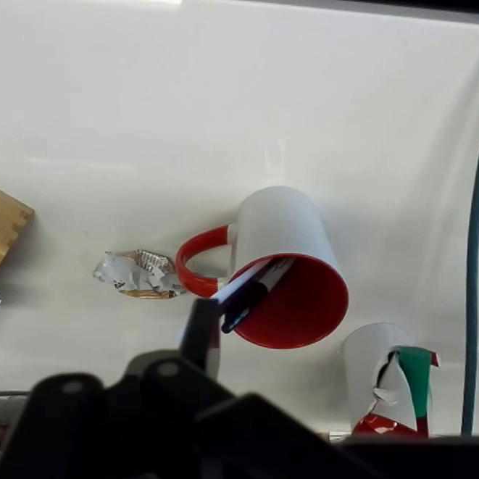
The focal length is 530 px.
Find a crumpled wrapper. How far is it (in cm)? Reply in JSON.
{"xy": [139, 275], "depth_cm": 46.3}
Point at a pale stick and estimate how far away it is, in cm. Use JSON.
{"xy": [235, 284], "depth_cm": 37.0}
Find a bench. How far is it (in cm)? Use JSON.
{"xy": [117, 109], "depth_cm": 40.6}
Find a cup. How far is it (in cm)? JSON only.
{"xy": [281, 229], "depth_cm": 38.3}
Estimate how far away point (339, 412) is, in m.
0.619
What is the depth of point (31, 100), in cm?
40.1
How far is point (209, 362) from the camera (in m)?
0.128
